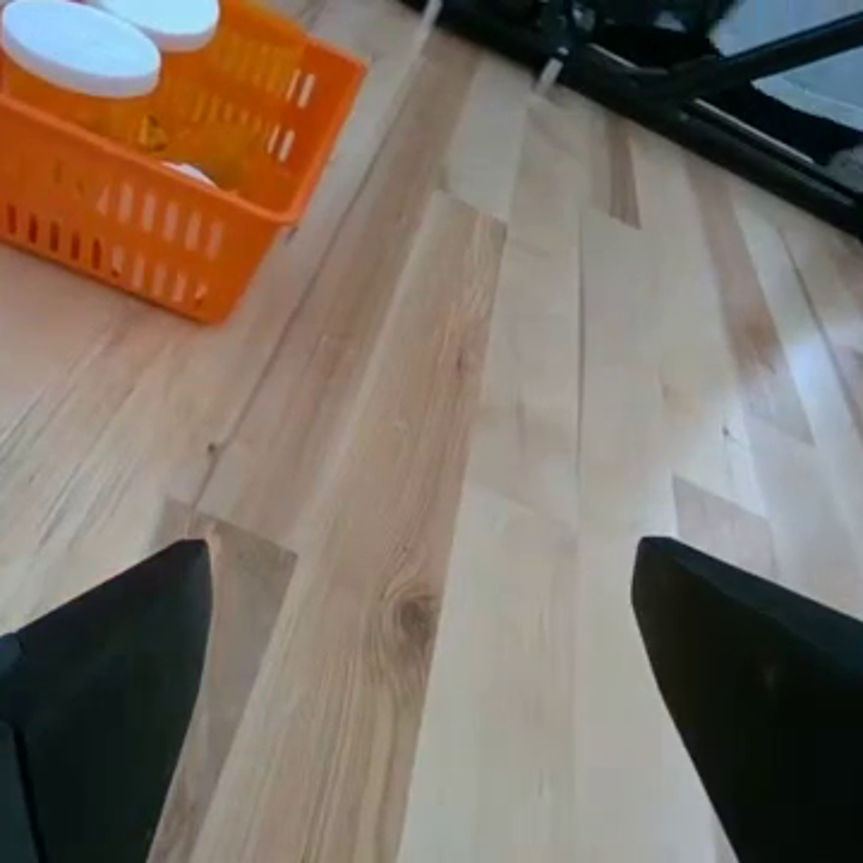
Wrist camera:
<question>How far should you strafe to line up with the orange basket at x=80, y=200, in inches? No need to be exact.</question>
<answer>4 in to the left.</answer>
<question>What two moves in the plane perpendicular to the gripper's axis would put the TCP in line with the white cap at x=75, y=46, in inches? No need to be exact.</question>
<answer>4 in to the left; 3 in up.</answer>
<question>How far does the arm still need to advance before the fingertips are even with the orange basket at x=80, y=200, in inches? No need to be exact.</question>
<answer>6 in.</answer>
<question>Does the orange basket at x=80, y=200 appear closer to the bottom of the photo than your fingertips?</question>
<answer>No.</answer>
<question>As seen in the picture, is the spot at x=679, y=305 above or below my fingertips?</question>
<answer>Above.</answer>
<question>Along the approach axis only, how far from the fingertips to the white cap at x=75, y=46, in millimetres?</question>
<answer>145 mm.</answer>
